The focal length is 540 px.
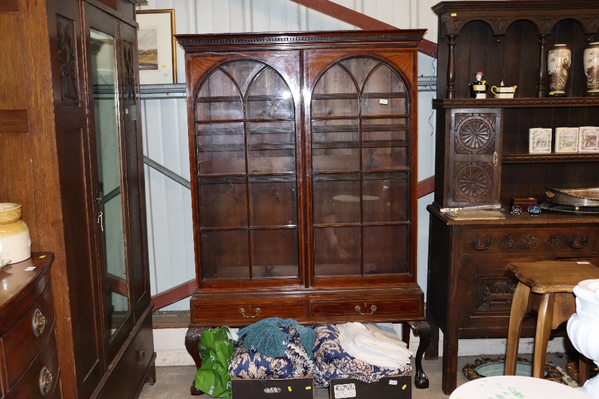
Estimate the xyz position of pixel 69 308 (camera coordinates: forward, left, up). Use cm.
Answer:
(209, 89, -42)

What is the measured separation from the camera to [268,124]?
3.25 meters

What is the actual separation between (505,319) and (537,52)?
67.0 inches

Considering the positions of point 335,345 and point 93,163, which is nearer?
point 93,163

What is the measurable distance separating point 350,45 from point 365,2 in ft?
2.03

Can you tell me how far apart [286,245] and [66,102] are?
1652mm

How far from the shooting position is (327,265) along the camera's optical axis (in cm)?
339

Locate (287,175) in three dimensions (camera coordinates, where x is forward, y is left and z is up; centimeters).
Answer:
(324, 7, 14)

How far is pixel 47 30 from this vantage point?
6.29 feet

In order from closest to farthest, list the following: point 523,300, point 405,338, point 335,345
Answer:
point 523,300
point 335,345
point 405,338

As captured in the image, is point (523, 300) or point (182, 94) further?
point (182, 94)

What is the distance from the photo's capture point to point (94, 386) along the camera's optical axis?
92.4 inches

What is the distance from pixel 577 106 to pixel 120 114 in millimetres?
2729

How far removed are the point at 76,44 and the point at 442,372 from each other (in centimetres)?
266

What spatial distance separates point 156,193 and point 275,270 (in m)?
1.00

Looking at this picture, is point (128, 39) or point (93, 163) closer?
point (93, 163)

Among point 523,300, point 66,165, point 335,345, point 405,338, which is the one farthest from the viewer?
point 405,338

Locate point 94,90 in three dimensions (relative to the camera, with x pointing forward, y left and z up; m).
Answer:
(2.43, 0.92, 0.49)

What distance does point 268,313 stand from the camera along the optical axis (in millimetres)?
3230

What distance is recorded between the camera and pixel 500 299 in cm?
321

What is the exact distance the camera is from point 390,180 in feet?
10.8

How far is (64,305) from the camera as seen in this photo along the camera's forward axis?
6.83ft

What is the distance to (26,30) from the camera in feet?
6.27
